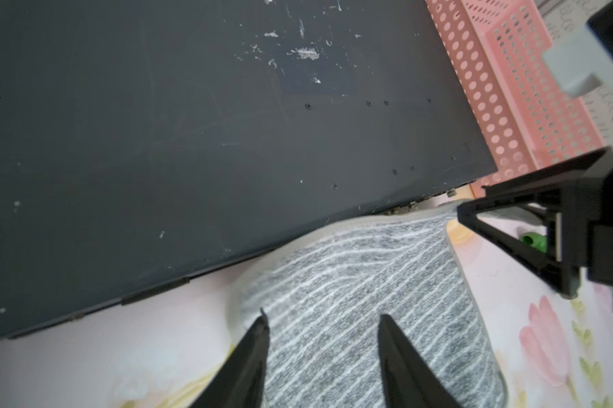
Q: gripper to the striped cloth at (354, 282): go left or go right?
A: Right.
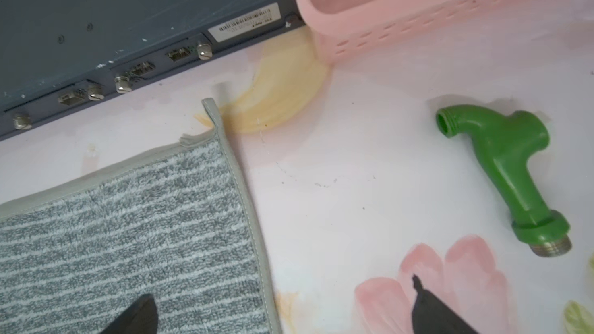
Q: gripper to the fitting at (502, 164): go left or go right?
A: Right.
